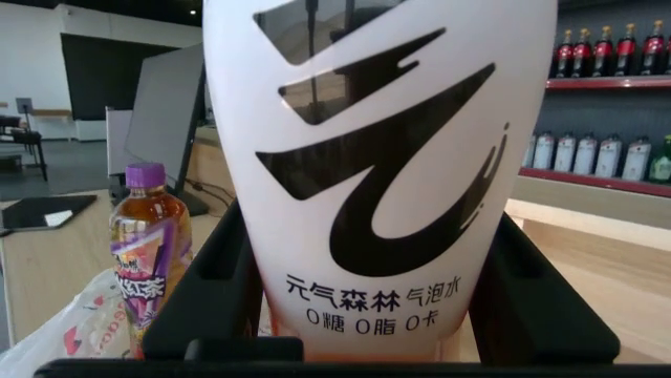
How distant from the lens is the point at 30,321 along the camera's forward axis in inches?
15.03

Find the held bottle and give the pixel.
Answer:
[379,158]

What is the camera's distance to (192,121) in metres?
0.721

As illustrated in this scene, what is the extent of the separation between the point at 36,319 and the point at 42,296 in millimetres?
55

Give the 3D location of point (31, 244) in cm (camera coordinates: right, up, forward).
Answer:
(-50.5, -9.4, 56.6)

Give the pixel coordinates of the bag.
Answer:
[72,326]

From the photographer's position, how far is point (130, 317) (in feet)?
0.947

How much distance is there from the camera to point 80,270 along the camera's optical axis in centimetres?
49.9

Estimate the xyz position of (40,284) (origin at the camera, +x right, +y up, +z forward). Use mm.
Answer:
(-393, -129, 454)

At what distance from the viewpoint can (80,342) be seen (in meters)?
0.282

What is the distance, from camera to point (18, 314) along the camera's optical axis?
0.392m

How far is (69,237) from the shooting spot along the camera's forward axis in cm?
60.2

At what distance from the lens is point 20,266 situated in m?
0.494
